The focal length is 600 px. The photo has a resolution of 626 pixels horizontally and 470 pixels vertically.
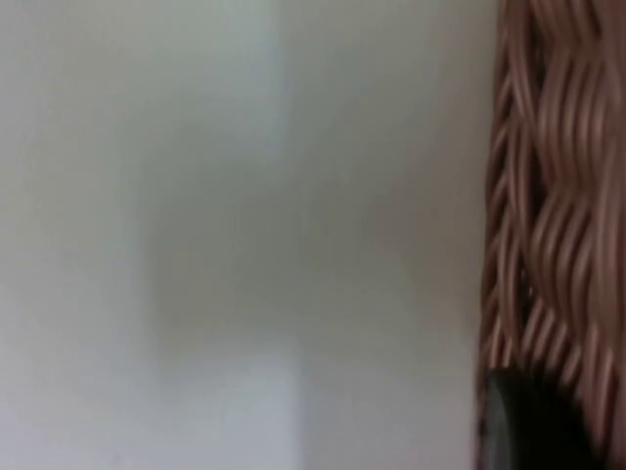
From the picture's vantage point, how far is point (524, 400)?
0.316ft

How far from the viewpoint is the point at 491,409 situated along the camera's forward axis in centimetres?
9.5

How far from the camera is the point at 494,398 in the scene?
0.098m

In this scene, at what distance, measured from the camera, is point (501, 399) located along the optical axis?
0.094m

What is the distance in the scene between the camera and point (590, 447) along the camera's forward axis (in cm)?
8.0

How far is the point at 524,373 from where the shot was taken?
10.7 centimetres
